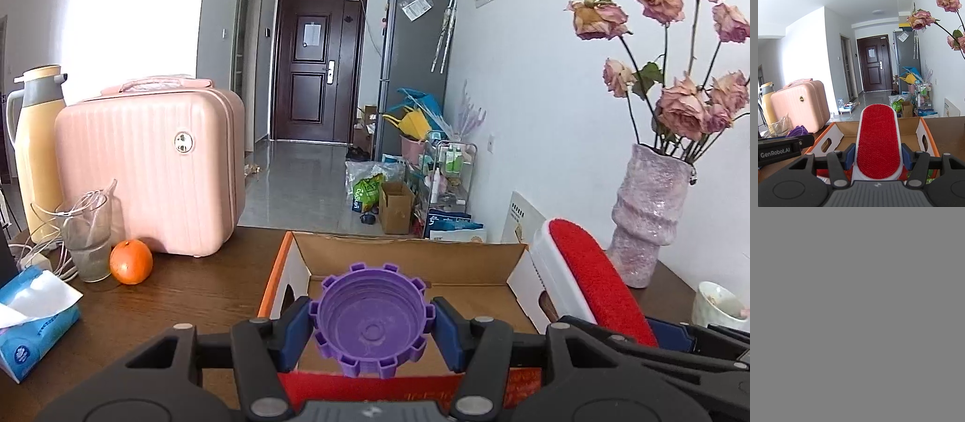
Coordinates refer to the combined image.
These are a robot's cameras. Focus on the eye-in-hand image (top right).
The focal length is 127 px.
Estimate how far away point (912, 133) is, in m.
0.450
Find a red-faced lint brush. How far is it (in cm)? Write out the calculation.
Location: (878, 141)
Edges: (855, 143), (900, 141)
Span in pixels = sqrt((900 - 855)**2 + (143 - 141)**2) = 45 px
Physical span ~ 4.8 cm
Depth = focal length * physical span / span in pixels = 127 * 4.8 / 45 = 13.5 cm
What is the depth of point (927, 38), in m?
1.684
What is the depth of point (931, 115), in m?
1.609
